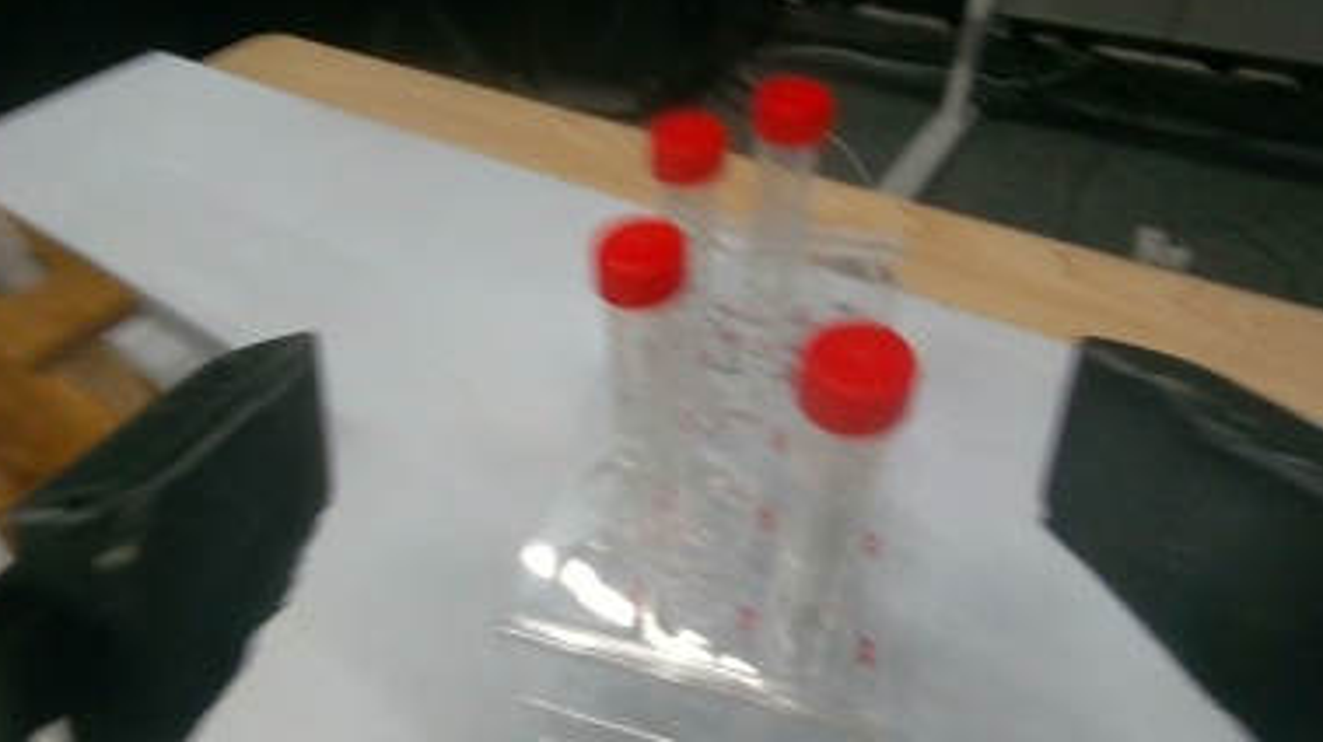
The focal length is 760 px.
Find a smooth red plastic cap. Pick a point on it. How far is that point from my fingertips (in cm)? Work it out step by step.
Where the fingertips would meet: pixel (668, 365), depth ≈ 11.2 cm
Smooth red plastic cap: pixel (792, 99), depth ≈ 20.6 cm
Forward = object depth − fingertip depth = 20.6 − 11.2 = 9.4 cm
Right of the fingertips ≈ 4.1 cm
Down from the fingertips ≈ -6.6 cm
Straight-line distance = √(forward² + right² + down²) = √(9.4² + 4.1² + (-6.6)²) = 12.2 cm
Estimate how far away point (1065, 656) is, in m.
0.221
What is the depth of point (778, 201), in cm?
22.5
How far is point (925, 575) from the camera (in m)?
0.241
